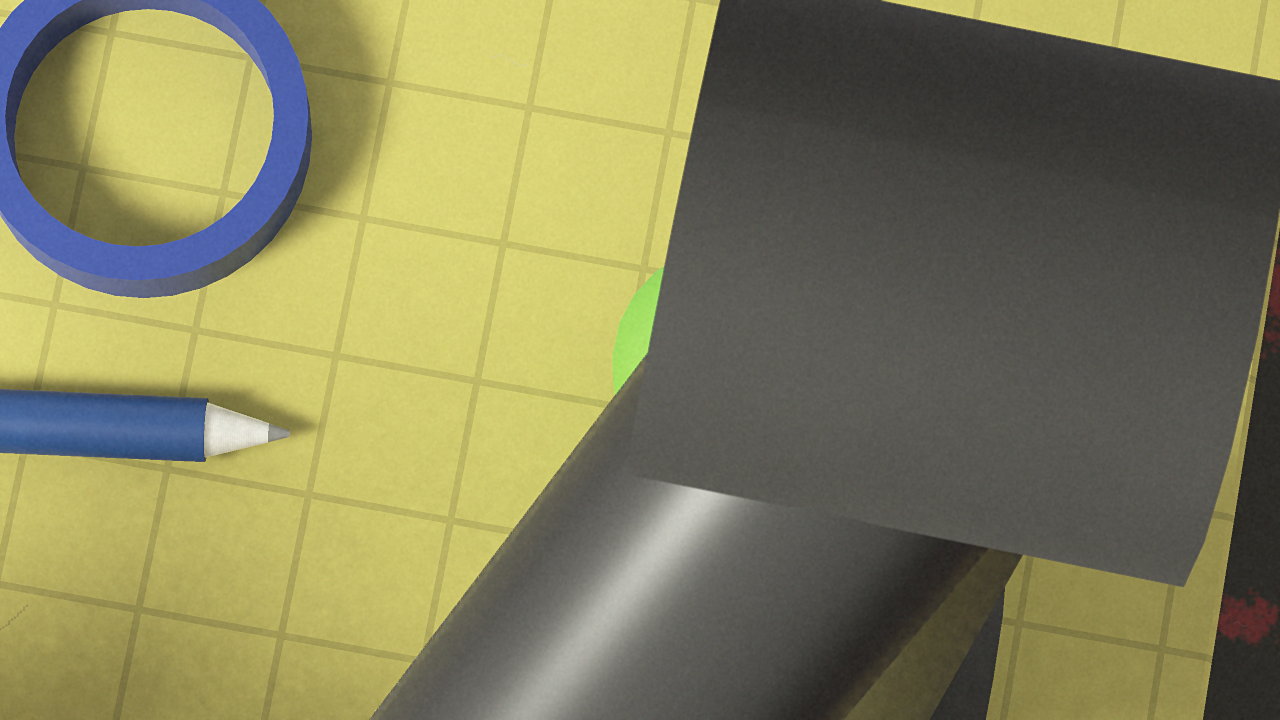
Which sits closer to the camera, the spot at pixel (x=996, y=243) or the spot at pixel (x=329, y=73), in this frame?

The spot at pixel (x=996, y=243)

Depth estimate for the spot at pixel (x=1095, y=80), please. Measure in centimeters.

About 76.1 centimetres

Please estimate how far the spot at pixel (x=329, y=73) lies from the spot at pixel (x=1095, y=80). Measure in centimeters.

About 63.1 centimetres

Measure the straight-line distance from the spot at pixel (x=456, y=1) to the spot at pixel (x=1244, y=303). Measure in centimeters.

About 65.6 centimetres

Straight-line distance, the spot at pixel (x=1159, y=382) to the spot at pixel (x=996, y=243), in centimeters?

About 3.4 centimetres

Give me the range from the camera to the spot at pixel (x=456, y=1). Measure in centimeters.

About 137.4 centimetres

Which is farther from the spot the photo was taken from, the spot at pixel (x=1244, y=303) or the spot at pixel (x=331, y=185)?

The spot at pixel (x=331, y=185)

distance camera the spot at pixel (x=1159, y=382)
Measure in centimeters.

About 74.4 centimetres

